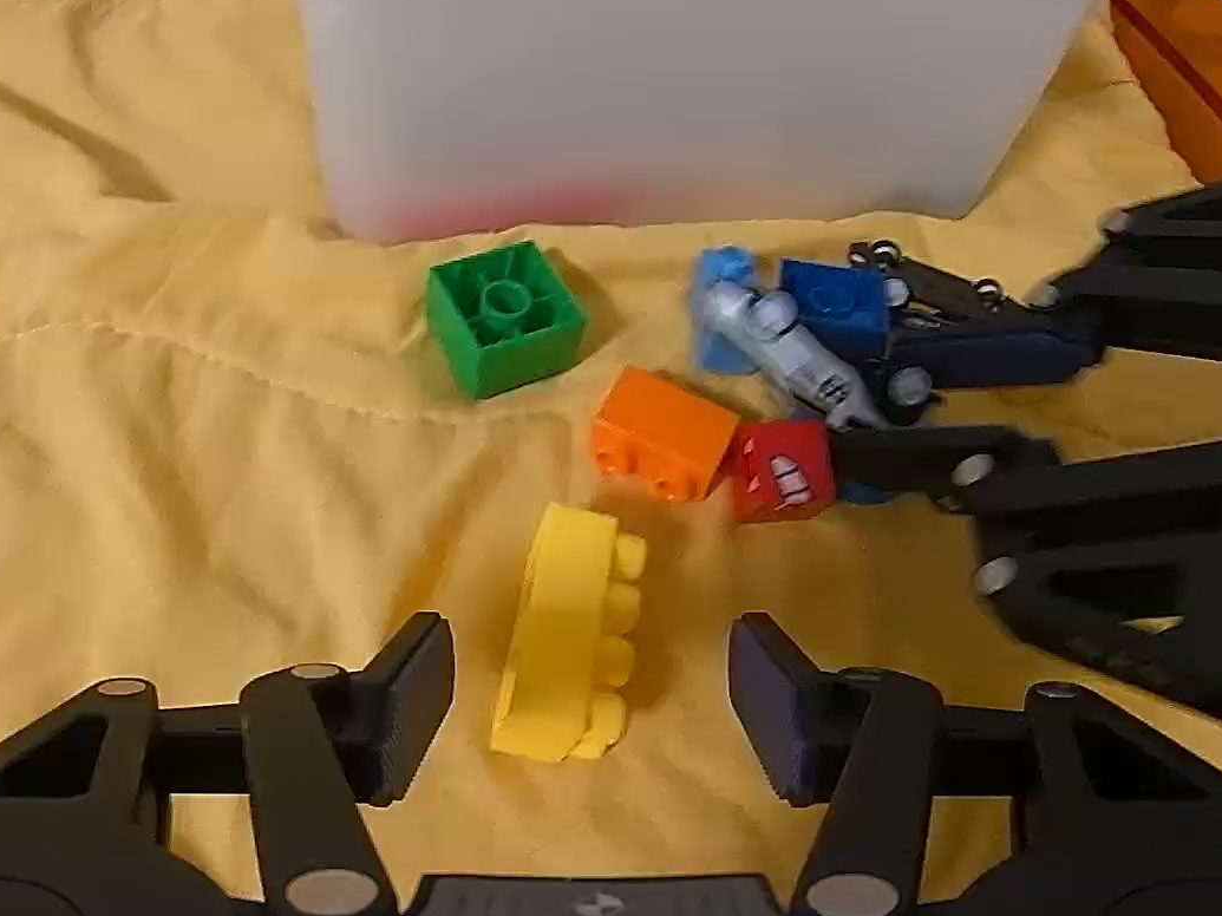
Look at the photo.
> how wide would u say the green brick at pixel (507, 327) is
No need to be exact.
about 4cm
> Report the longest visible dimension of the yellow brick at pixel (564, 647). No need to be exact.
about 5cm
> Tell me the distance between the camera and the white bin at pixel (647, 65). No need to be exact.
about 23cm
> Straight-line distance, the orange box at pixel (1217, 90) to the yellow brick at pixel (564, 647)? No need to be exact.
about 45cm
> Determine whether the yellow cloth at pixel (58, 365) or the orange box at pixel (1217, 90) is closer to the camera.
the yellow cloth
